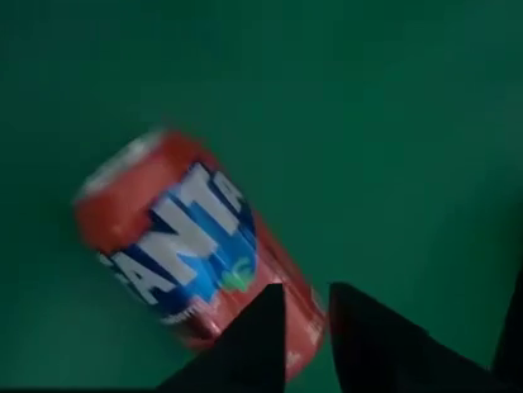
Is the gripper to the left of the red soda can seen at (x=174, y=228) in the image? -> No.
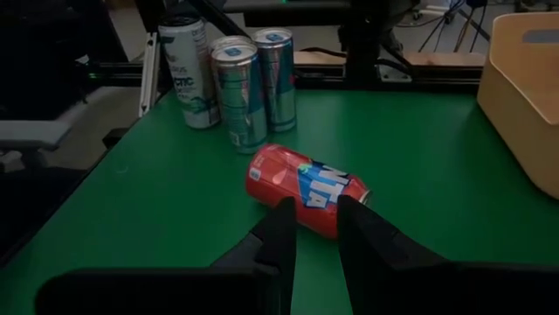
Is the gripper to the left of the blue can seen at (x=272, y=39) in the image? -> No.
